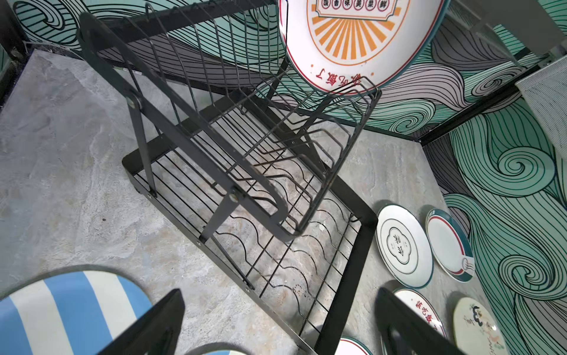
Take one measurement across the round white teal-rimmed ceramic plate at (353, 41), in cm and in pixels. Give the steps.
True size: about 17.1 cm
Edge pixels: (287, 46), (423, 46)
Size in pixels = 423 - 287 = 136 px
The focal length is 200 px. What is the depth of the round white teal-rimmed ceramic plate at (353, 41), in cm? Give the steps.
Depth = focal length * true size / size in pixels = 200 * 17.1 / 136 = 25.1 cm
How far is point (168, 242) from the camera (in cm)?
32.0
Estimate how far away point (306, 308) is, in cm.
36.4
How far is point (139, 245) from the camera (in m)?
0.303
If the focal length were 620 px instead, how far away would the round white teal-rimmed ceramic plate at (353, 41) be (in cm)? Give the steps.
Depth = focal length * true size / size in pixels = 620 * 17.1 / 136 = 78.0 cm
